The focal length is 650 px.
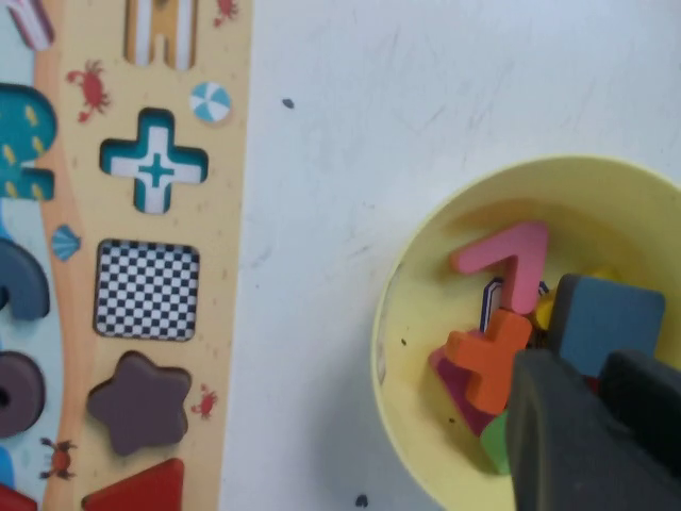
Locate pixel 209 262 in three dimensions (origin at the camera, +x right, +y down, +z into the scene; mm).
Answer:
(-46, 0, 225)

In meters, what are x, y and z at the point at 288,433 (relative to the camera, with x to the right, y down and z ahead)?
(-0.019, 0.061, 0.231)

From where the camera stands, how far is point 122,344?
0.737ft

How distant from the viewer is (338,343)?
23.0cm

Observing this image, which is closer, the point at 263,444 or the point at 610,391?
the point at 610,391

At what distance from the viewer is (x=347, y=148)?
22.7 cm

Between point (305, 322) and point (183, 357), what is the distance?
44 mm

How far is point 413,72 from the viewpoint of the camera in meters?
0.227

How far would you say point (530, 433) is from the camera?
0.099 m

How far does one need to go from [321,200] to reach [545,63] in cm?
9.2

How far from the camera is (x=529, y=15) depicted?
228 millimetres

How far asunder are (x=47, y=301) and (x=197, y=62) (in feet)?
0.314

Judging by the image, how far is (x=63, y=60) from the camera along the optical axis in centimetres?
22.0

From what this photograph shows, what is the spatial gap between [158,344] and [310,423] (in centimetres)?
6.0

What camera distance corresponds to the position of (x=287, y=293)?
8.98 inches

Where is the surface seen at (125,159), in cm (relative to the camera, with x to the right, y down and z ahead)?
(-7.4, -3.6, 22.2)

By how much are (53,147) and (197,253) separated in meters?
0.059

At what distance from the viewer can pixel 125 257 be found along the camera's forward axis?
0.223 m

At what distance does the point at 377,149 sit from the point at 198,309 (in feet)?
0.275

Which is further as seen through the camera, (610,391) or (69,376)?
(69,376)

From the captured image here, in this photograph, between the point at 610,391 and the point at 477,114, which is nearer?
the point at 610,391
